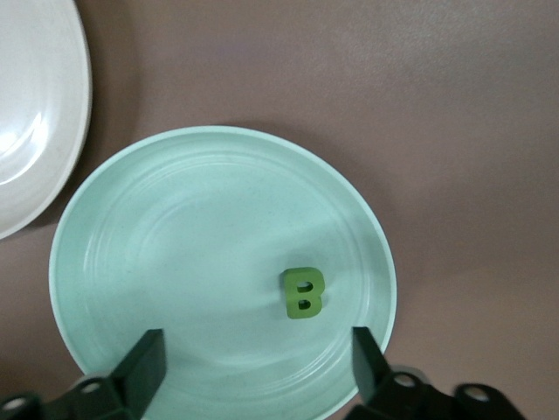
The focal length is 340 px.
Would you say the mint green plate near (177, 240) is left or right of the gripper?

Left.

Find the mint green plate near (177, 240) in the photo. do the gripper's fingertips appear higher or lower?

Lower.

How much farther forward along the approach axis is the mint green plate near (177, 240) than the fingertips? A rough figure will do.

5 cm.

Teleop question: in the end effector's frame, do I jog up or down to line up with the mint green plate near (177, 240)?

Up.

